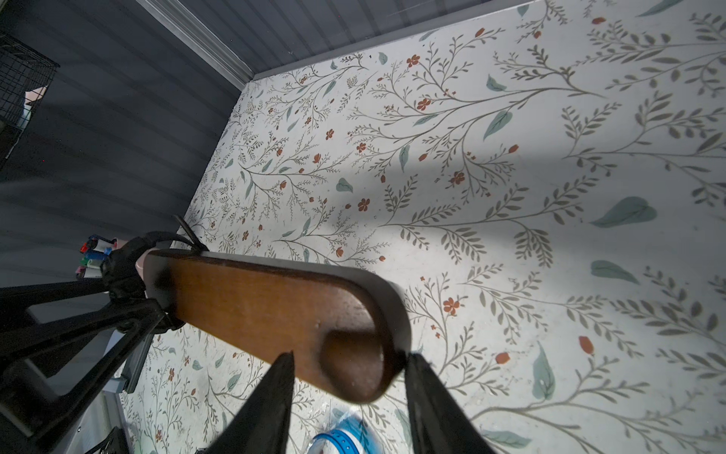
(1) Who is nearer to the camera, the surface at [277, 159] or the surface at [509, 237]?
Solution: surface at [509, 237]
(2) I want the depth gap: how far behind the surface at [614, 226] is the surface at [376, 88]? (in millimetres) Digits only.
Solution: 184
(3) Tell me how far into the scene the surface at [629, 264] sits, measured from the camera. (in millimetres) Digits only.
Solution: 166
(4) What is the distance between the surface at [614, 226] and the surface at [157, 344], measured point to point? (in millimetres) Digits only.
Solution: 669
(5) Camera distance of the surface at [353, 160]? (in millimetres) Digits only.
Solution: 342
(6) What's the 3D distance the surface at [277, 159] to the surface at [629, 264]? (in millimetres) Digits only.
Solution: 444
(7) Estimate how far from the lens the surface at [157, 344] is. (in millimetres) Digits only.
Solution: 486
